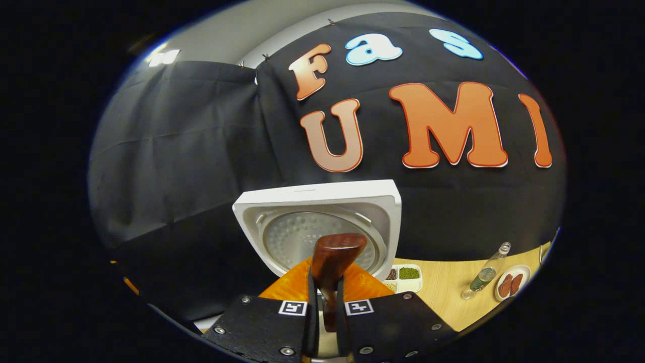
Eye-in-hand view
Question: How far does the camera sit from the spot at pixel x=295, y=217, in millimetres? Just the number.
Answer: 199

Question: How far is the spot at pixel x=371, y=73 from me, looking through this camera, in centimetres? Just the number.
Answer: 41.8

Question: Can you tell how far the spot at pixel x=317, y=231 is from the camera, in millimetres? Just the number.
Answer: 202

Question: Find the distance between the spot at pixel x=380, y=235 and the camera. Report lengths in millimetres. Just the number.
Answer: 180

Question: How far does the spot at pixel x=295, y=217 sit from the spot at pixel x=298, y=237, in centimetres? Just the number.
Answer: 4.1

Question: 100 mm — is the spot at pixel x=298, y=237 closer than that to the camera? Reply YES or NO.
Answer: NO

